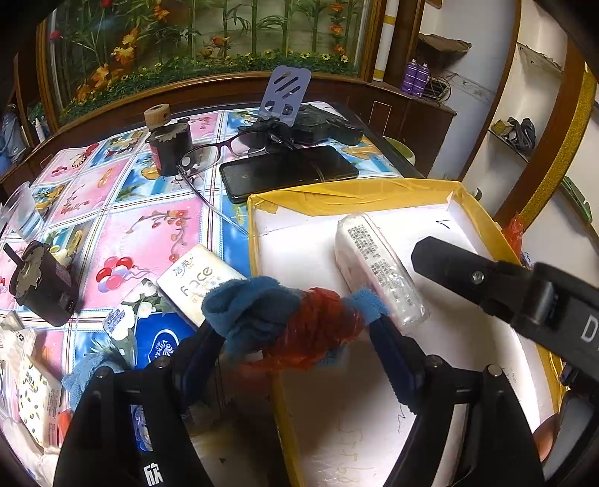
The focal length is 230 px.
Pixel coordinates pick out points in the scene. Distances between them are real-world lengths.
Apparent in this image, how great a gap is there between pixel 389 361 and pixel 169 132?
31.2 cm

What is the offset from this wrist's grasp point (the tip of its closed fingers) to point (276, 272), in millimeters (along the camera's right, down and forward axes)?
(-17, -18, 49)

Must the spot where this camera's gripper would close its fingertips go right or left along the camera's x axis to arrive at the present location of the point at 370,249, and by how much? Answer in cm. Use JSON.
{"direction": "right", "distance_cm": 4.4}

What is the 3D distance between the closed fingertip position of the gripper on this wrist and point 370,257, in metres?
0.053

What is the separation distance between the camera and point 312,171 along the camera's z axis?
261 millimetres

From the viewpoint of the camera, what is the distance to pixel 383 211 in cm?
21.9

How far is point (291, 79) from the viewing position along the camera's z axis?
0.228 metres

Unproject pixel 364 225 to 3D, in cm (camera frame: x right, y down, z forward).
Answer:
(4.3, -1.8, 14.7)

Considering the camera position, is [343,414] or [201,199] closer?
[343,414]

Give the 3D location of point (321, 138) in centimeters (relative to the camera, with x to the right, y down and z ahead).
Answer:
(3.5, -17.4, 32.2)

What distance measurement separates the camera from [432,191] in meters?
0.213

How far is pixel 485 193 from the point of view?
0.937m

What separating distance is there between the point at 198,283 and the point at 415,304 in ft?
0.451

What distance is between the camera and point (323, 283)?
17.6 cm

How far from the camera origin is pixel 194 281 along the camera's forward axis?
0.490 feet

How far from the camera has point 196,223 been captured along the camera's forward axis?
20.9 cm

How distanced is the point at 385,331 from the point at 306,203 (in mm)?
129

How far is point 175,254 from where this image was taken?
185mm

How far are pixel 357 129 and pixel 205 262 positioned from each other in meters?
0.301

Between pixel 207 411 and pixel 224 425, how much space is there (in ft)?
0.047

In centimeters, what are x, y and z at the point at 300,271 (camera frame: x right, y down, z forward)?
(0.1, 1.5, 18.1)

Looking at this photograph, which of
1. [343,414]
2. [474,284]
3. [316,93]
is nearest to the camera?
[474,284]

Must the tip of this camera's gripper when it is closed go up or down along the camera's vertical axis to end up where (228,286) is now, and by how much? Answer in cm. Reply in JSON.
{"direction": "up", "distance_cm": 2.1}

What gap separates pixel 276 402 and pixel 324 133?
346 mm

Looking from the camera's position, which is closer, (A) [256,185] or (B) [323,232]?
(B) [323,232]

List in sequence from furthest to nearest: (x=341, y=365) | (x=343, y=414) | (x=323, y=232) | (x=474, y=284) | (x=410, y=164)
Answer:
(x=410, y=164) → (x=323, y=232) → (x=341, y=365) → (x=343, y=414) → (x=474, y=284)

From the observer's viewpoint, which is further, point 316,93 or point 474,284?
point 316,93
